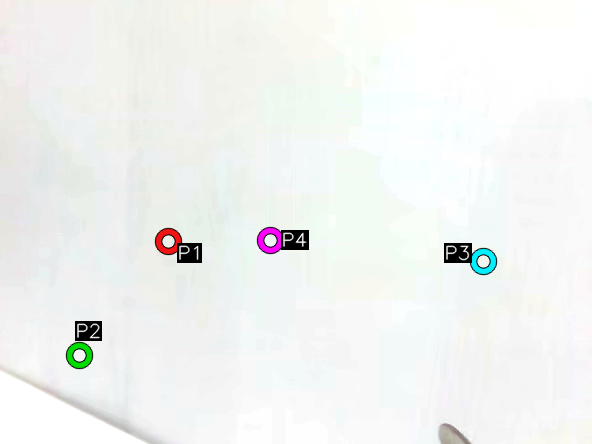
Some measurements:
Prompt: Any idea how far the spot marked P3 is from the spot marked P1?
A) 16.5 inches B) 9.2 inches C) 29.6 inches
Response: B

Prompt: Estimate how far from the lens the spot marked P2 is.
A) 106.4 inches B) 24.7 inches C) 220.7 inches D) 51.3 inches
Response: B

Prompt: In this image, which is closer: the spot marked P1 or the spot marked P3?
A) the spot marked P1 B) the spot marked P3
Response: B

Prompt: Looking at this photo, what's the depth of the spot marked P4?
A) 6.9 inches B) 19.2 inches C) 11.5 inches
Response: B

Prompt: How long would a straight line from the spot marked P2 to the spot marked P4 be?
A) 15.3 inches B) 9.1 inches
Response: B

